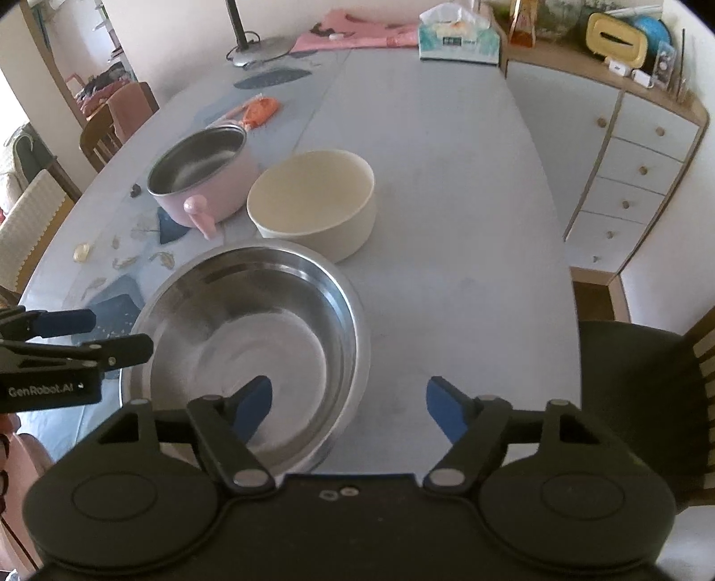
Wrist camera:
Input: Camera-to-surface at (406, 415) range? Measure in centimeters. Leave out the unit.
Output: 22.4
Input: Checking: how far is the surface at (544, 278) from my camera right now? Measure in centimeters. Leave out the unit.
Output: 26.0
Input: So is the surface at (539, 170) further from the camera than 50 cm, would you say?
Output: No.
